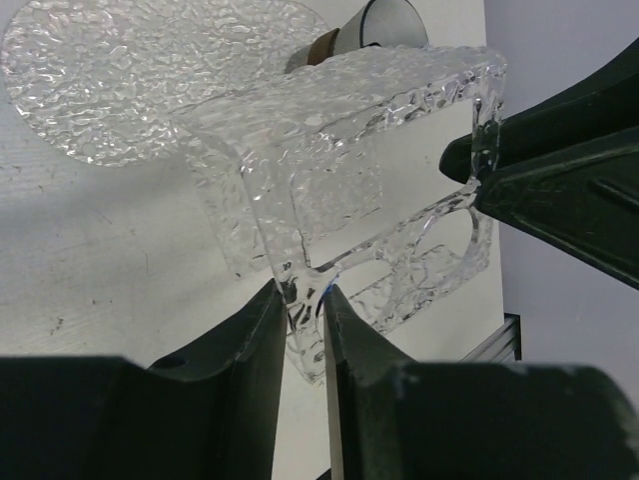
Q: Guess how far the surface at (484, 343) is from the lens. Answer in cm. Roughly is fine. Number only.
A: 66
Q: Guess how far the surface at (191, 95) is from the lens. Answer in cm. Roughly is fine. Number only.
A: 31
Q: Guess how far the surface at (168, 236) is from the lens. Answer in cm. Roughly is fine. Number only.
A: 31
Q: Guess how far the surface at (608, 291) is from the lens. Answer in cm. Roughly is fine. Number only.
A: 60
Q: Guess how far the surface at (48, 84) is from the lens. Answer in cm. Roughly is fine. Number only.
A: 25
Q: Guess how far the surface at (67, 215) is from the lens. Answer in cm. Roughly is fine. Number only.
A: 27
Q: What depth would a depth sensor at the camera report for the surface at (409, 140)? Answer in cm. Roughly is fine. Number only.
A: 50
